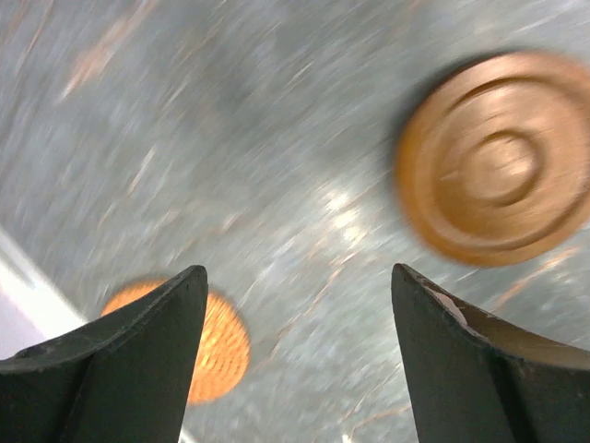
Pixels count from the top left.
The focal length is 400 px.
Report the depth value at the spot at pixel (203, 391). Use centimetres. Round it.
28
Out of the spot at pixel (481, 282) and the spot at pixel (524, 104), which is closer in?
spot at pixel (524, 104)
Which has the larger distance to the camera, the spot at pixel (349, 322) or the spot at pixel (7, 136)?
spot at pixel (349, 322)
